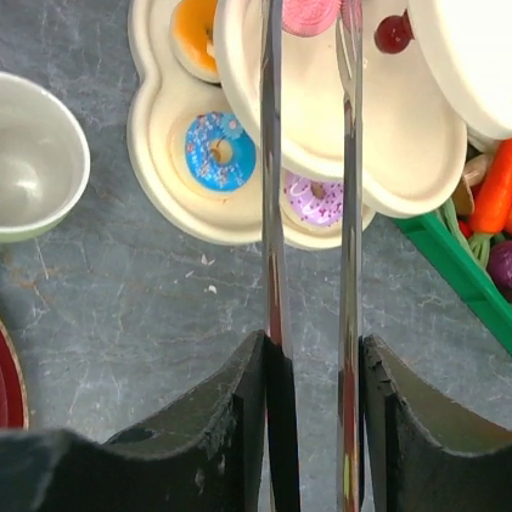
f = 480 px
Which half of the photo should I crop off to keep the part of the green crate near (x=425, y=230), right or left?
=> Left.
Compared with the spot now at the image centre, does the cream stand near (x=170, y=97) slip out of the picture earlier or later when the camera turns right?
=> Earlier.
Suppose a depth sensor's output is colored so far things are bright and near things are dark. Which of the pink pastry near (x=308, y=12) or the blue donut near (x=217, y=127) shows up darker?
=> The pink pastry.
If this photo were rotated 90 degrees clockwise, would the pink pastry near (x=308, y=12) be below or above the blue donut near (x=217, y=127)?
=> Below.
Does nudging the blue donut near (x=217, y=127) on its right side, as the camera sees it, move it farther or closer, relative to the purple donut near (x=316, y=201)?
=> Farther.
Drag the green crate near (x=425, y=230) horizontally toward the nearest side edge of the frame. Which of its sides is at the front, right or left?
=> Right.
